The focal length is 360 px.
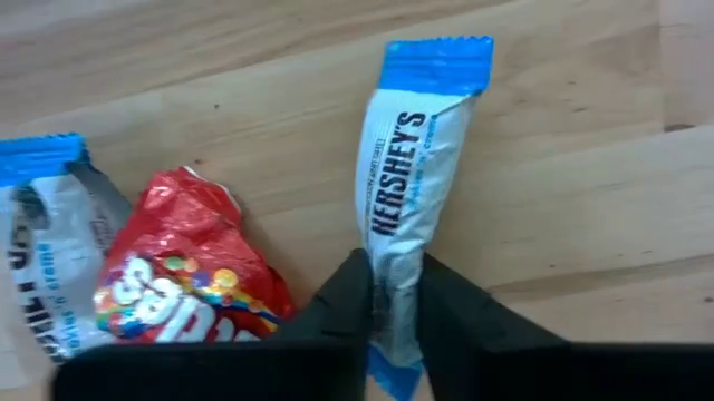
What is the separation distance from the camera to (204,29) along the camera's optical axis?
4.03 inches

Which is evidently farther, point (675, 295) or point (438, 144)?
point (675, 295)

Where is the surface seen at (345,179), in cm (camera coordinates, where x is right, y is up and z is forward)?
(-0.4, 0.7, 10.8)

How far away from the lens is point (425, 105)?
85 mm

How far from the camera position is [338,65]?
102 mm

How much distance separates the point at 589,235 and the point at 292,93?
0.097 metres

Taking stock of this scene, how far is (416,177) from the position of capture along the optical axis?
86 mm

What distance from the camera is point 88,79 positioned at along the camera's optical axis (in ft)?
0.351

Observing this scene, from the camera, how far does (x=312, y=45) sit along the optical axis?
0.101 meters

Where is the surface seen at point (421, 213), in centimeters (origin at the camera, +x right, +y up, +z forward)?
(1.5, -0.2, 8.8)

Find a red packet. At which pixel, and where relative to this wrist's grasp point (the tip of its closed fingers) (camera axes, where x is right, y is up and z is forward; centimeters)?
(184, 280), offset (-5.4, 0.0, -2.0)

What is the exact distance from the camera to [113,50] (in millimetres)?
105

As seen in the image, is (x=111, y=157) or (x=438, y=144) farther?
(x=111, y=157)

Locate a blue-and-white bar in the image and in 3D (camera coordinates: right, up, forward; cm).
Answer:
(404, 189), at (1.1, 0.3, 8.8)

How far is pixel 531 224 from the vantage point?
0.352 feet

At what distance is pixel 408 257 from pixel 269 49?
0.229ft

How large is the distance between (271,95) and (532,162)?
0.256 feet

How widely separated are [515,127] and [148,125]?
0.356 ft
